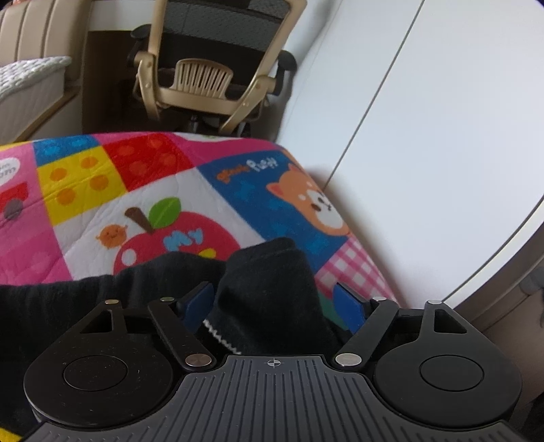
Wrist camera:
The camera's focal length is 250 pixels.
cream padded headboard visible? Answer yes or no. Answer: No
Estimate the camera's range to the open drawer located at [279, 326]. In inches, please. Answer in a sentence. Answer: I'd need a view that shows the open drawer, and this one doesn't.
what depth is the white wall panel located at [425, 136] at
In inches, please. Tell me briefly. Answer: 13.1 inches.
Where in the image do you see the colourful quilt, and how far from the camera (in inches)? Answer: [143, 190], 10.0 inches
